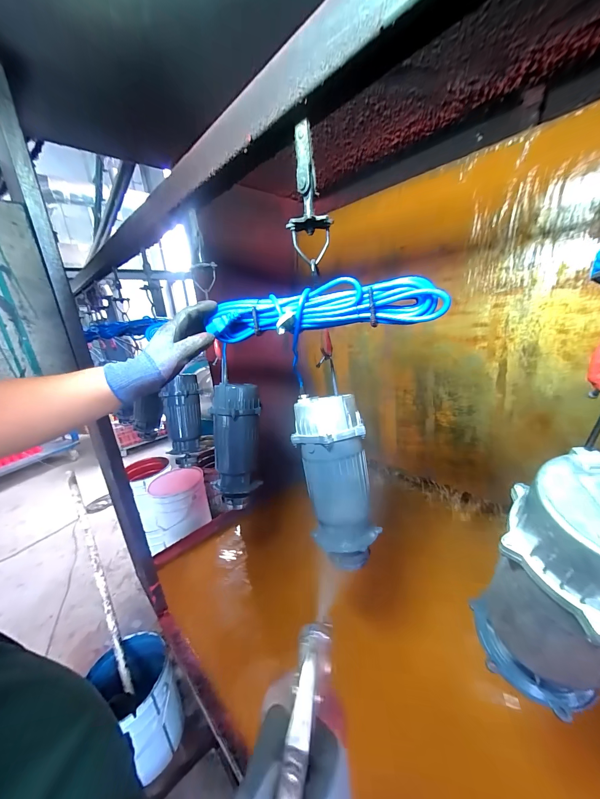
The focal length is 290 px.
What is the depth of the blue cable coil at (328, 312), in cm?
44.2
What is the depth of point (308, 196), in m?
0.46
